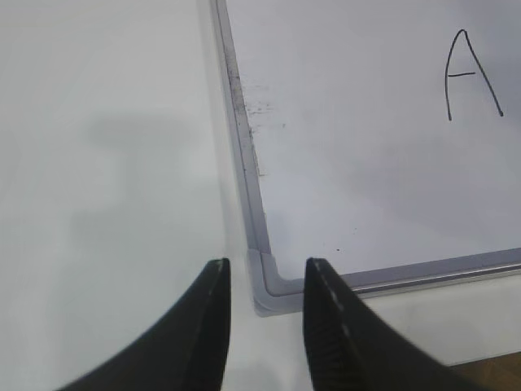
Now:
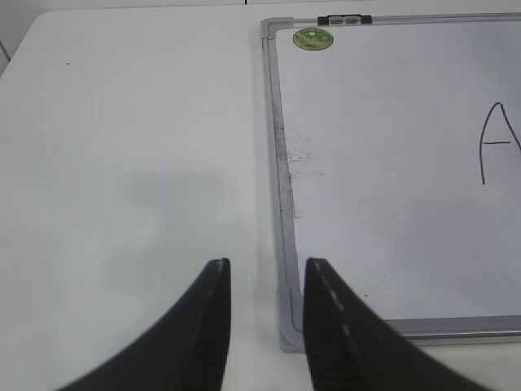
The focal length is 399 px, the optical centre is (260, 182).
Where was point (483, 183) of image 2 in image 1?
[450, 120]
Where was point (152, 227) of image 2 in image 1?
[106, 201]
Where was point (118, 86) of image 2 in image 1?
[45, 41]
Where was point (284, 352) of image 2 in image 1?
[259, 316]
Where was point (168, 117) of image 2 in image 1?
[108, 73]
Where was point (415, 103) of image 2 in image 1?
[377, 36]
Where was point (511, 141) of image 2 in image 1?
[476, 71]
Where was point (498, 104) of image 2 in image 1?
[462, 32]
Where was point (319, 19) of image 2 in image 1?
out of view
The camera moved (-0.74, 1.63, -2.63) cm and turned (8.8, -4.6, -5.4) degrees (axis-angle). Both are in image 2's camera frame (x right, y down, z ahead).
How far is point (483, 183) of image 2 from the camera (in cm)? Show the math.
Match in image 1: (450, 120)
Lens distortion: small
Without the rotation = (450, 120) rotated by (-8.8, 4.6, 5.4) degrees = (491, 201)
Disparity in y = 201 - 183 = 18 px
Pixels from centre = 201 - 182 = 19 px
Depth = (focal length × move down - pixels from centre × move ahead) / disparity = (399 × 1.63 - 19 × (-2.63)) / 18 = (650.37 - (-49.97)) / 18 = 700.34 / 18 = 38.9 cm
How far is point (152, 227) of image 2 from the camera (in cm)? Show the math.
Match in image 1: (106, 201)
Lens distortion: small
Without the rotation = (106, 201) rotated by (-8.8, 4.6, 5.4) degrees = (136, 249)
Disparity in y = 249 - 227 = 22 px
Pixels from centre = 249 - 182 = 67 px
Depth = (focal length × move down - pixels from centre × move ahead) / disparity = (399 × 1.63 - 67 × (-2.63)) / 22 = (650.37 - (-176.21)) / 22 = 826.58 / 22 = 37.6 cm
